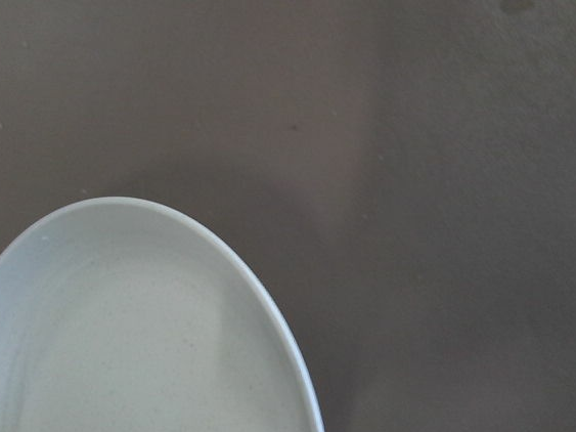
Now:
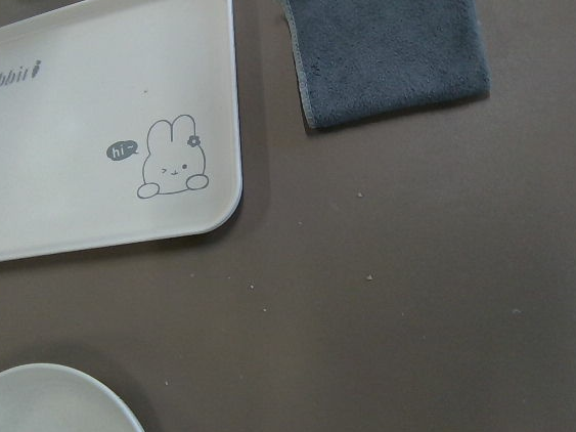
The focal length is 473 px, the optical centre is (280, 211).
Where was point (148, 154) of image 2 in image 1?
out of view
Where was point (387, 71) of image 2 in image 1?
out of view
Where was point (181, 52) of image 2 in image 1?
out of view
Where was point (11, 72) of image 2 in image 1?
out of view
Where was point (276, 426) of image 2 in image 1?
out of view
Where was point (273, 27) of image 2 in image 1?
out of view
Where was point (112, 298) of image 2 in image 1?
out of view
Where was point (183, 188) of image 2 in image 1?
out of view
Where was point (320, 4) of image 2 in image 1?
out of view
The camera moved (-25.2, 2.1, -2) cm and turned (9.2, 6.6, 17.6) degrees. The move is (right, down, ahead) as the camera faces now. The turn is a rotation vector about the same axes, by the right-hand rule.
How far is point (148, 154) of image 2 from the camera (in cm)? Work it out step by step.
In image 1: out of view, so can't triangulate
Depth ≈ 37.1 cm
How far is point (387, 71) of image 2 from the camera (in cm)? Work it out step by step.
In image 1: out of view, so can't triangulate
Depth ≈ 32.0 cm
